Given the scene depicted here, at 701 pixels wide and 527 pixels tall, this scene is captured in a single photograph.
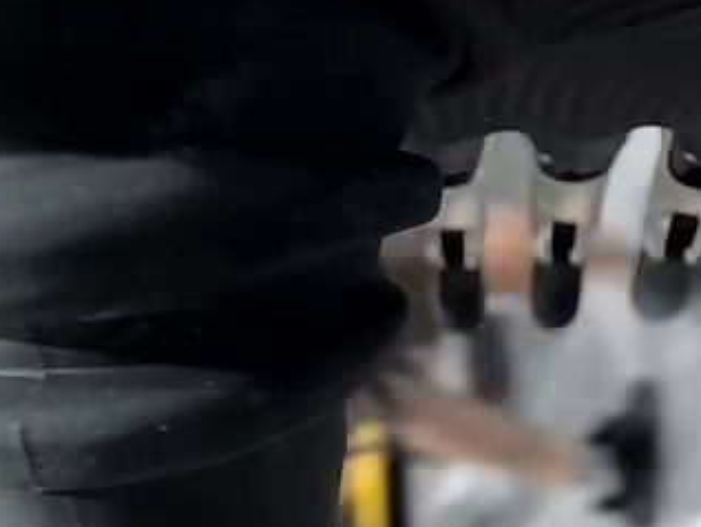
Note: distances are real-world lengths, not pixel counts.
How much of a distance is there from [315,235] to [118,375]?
0.80 inches

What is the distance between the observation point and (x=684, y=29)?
0.226 ft

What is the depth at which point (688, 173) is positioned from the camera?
10.7cm

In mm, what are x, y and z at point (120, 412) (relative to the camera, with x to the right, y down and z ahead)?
(-19, 12, 57)

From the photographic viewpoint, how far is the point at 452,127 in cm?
9.4

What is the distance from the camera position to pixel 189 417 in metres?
0.06

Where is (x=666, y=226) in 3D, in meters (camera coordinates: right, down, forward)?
(0.061, -0.008, 0.125)

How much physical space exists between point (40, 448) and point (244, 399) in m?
0.02

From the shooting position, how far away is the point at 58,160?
0.174ft

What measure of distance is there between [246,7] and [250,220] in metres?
0.01

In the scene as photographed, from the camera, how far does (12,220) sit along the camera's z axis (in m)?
0.05

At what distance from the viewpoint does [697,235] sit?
125 millimetres

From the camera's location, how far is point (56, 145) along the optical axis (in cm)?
5.3

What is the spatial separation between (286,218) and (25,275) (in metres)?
0.02

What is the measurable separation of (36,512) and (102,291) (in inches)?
0.92

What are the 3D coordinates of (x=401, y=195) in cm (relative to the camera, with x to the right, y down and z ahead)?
(0.5, -0.6, 6.5)

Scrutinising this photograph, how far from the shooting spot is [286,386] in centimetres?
6.1
